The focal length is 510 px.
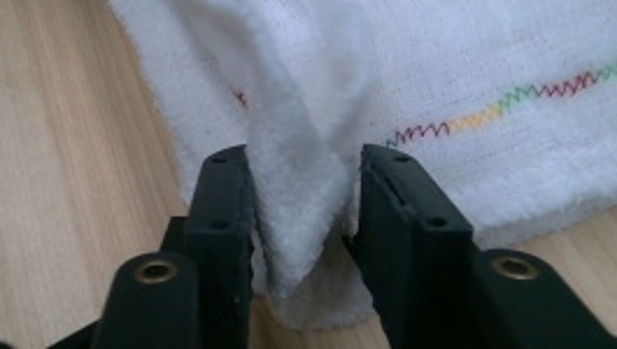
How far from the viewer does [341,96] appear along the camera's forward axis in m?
0.097

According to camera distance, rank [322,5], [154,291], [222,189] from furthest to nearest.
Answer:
1. [322,5]
2. [222,189]
3. [154,291]

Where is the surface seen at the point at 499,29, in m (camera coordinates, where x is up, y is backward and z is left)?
(0.037, -0.130, -0.048)

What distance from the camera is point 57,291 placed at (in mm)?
115

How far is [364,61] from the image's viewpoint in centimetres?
9.8

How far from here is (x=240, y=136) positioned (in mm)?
109

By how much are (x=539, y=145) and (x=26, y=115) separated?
0.434 ft

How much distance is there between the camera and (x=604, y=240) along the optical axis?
13.7 centimetres

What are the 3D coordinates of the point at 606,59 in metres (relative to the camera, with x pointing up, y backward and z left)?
(0.029, -0.132, -0.075)

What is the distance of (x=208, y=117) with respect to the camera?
0.112 metres

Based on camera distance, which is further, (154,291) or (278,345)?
(278,345)

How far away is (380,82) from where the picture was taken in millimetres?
109

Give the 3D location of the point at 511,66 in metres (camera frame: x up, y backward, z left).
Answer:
(0.027, -0.127, -0.049)

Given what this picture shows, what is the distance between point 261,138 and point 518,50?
0.244ft

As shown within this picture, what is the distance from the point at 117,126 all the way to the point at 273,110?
61 mm

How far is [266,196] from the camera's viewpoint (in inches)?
3.64

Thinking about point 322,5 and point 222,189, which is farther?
point 322,5

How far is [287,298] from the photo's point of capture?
0.098 m

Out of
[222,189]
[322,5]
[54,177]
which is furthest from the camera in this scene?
[54,177]

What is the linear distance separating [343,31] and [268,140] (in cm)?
2.7

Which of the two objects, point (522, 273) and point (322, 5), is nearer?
point (522, 273)

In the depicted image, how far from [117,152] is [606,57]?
0.420 ft

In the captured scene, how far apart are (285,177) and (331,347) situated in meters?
0.046
